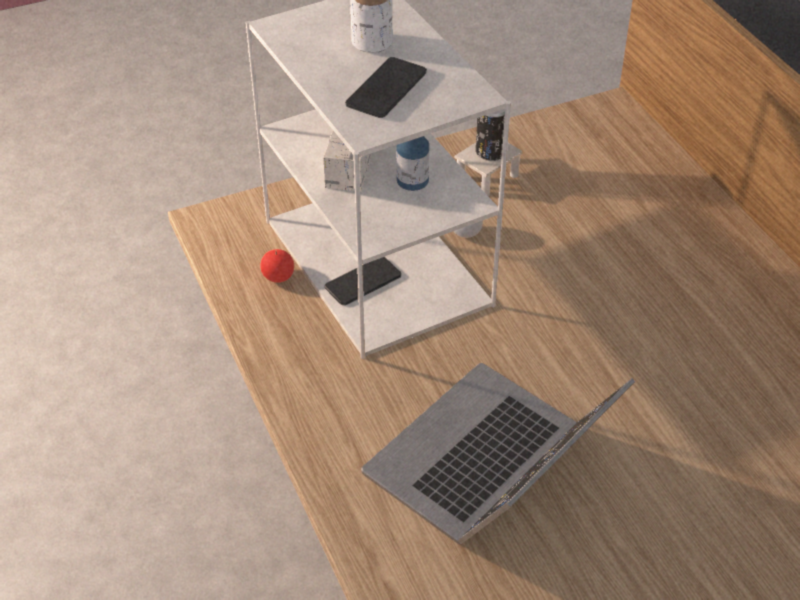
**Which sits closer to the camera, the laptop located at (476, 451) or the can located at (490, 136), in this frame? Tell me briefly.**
The laptop, it seems.

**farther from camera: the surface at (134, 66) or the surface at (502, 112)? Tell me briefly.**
The surface at (134, 66) is more distant.

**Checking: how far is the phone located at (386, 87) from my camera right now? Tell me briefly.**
Close to 2.05 m.

